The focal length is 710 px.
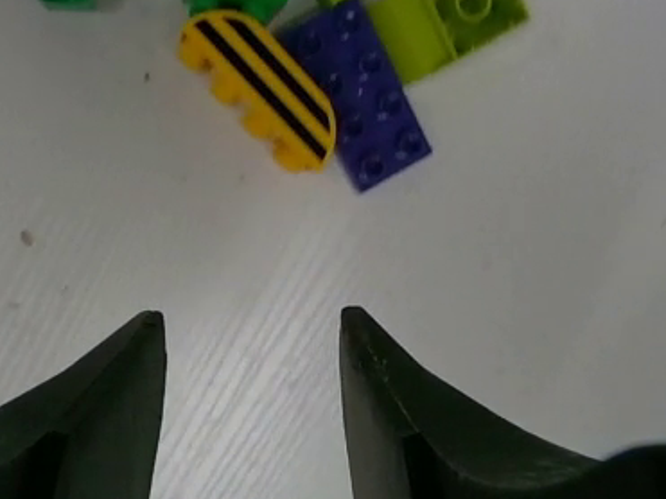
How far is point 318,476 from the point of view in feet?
0.92

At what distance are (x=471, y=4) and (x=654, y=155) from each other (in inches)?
4.11

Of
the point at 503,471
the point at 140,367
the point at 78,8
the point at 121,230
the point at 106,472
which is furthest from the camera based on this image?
the point at 121,230

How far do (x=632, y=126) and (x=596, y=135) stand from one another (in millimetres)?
16

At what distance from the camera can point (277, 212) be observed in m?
0.26

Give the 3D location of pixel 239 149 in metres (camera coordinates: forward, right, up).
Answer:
(0.254, -0.034, 0.036)

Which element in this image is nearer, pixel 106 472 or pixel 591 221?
pixel 106 472

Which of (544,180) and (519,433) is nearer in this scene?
(519,433)

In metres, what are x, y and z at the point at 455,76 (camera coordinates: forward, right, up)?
(0.269, 0.045, 0.065)

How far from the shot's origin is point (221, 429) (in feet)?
0.88

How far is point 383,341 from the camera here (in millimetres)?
125

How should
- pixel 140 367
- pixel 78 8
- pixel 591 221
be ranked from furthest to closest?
pixel 591 221
pixel 78 8
pixel 140 367

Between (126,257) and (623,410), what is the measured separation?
0.21 m

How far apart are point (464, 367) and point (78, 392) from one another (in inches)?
8.32

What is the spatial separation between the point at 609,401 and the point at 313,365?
129mm

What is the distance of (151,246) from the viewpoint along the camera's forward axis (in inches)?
9.88

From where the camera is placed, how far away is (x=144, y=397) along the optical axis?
0.13 metres

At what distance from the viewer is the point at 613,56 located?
28.3 cm

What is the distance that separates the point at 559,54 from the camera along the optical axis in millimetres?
278

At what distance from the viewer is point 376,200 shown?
26.9 centimetres

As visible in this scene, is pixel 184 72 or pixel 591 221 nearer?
pixel 184 72

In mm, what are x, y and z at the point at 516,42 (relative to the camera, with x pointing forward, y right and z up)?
(273, 69, 79)

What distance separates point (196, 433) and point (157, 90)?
127 millimetres
